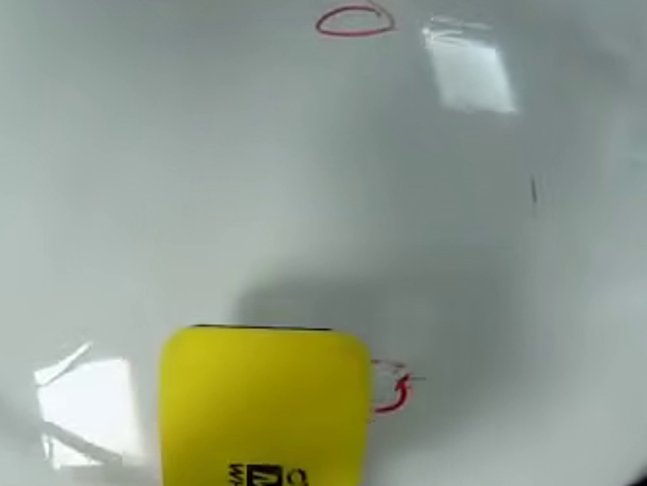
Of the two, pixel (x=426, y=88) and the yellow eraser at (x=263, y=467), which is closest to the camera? The yellow eraser at (x=263, y=467).
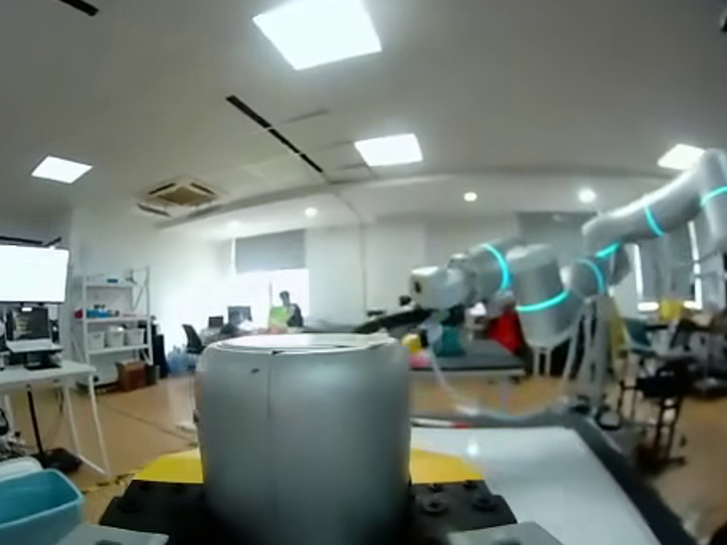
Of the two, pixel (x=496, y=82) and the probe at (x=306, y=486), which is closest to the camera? The probe at (x=306, y=486).
